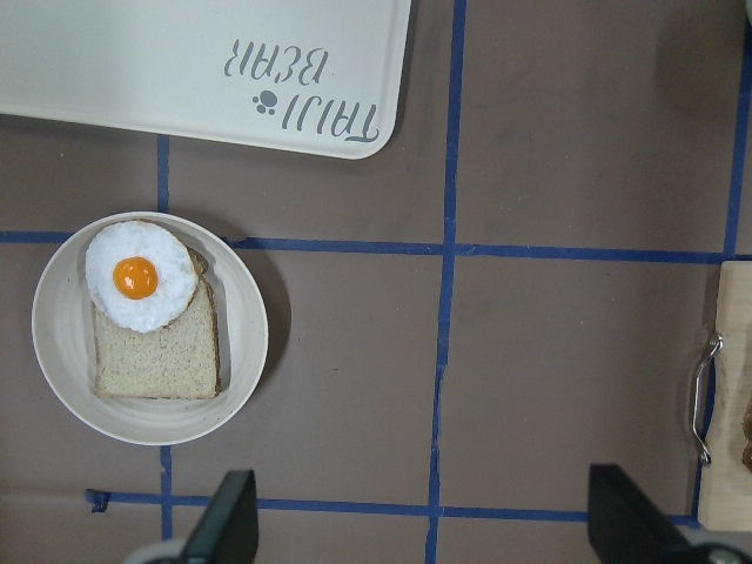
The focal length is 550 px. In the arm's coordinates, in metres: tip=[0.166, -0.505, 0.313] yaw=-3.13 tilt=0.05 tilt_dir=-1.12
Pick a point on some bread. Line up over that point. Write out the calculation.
Bread: pixel (170, 361)
Going straight down, the gripper lands at: (400, 323)
Error right in the image ≈ -0.195 m
Error up in the image ≈ -0.025 m
Image right, in the arm's axes = (cos(yaw), sin(yaw)) = (cos(-3.13), sin(-3.13)) = (-1.000, -0.012)
Image up, in the arm's axes = (-sin(yaw), cos(yaw)) = (0.012, -1.000)
Move = error right × image right + error up × image up = -0.195 × (-1.000, -0.012) + (-0.025) × (0.012, -1.000) = (0.195, 0.027) m
Target = tip + move = (0.166, -0.505) + (0.195, 0.027) = (0.361, -0.478) m
Distance to move = √(0.195² + 0.027²) = 0.197 m
Already lined up (within 0.02 m)? 0.197 ≥ 0.02, so no
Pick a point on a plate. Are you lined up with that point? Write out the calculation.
Plate: pixel (61, 314)
Going straight down, the gripper lands at: (400, 323)
Error right in the image ≈ -0.290 m
Error up in the image ≈ 0.017 m
Image right, in the arm's axes = (cos(yaw), sin(yaw)) = (cos(-3.13), sin(-3.13)) = (-1.000, -0.012)
Image up, in the arm's axes = (-sin(yaw), cos(yaw)) = (0.012, -1.000)
Move = error right × image right + error up × image up = -0.290 × (-1.000, -0.012) + 0.017 × (0.012, -1.000) = (0.290, -0.014) m
Target = tip + move = (0.166, -0.505) + (0.290, -0.014) = (0.456, -0.519) m
Distance to move = √(0.290² + (-0.014)²) = 0.290 m
Lined up (within 0.02 m)? 0.290 ≥ 0.02, so no
